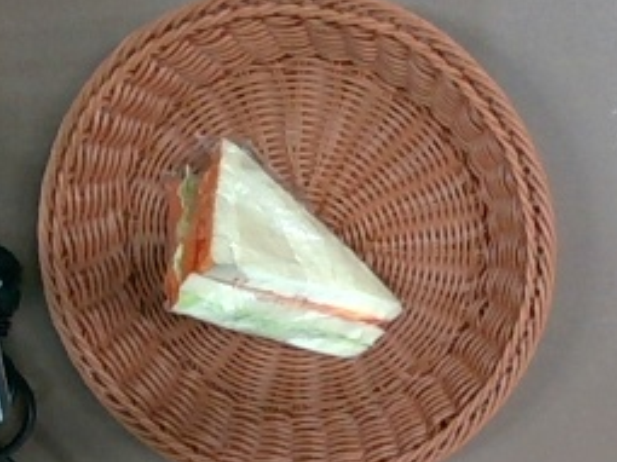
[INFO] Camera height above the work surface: 58 centimeters
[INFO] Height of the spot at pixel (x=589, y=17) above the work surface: 0 centimeters
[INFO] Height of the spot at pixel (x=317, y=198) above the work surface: 2 centimeters
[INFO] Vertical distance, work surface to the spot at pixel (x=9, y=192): 0 centimeters
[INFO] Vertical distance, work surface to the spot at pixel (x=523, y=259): 5 centimeters
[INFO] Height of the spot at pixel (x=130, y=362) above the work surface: 4 centimeters
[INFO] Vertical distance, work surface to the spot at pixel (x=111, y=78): 5 centimeters
